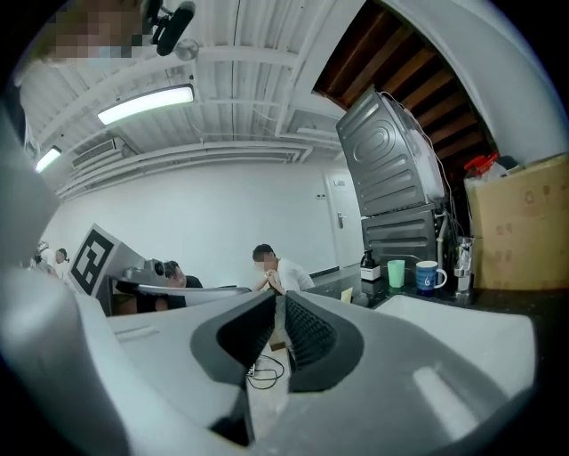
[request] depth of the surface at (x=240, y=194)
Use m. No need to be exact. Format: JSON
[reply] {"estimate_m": 2.11}
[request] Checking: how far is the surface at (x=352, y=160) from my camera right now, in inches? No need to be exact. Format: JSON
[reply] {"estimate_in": 35}
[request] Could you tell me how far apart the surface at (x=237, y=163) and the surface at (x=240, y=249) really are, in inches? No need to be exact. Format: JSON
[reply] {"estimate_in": 58}
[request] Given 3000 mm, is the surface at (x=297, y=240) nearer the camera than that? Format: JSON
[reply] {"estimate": true}
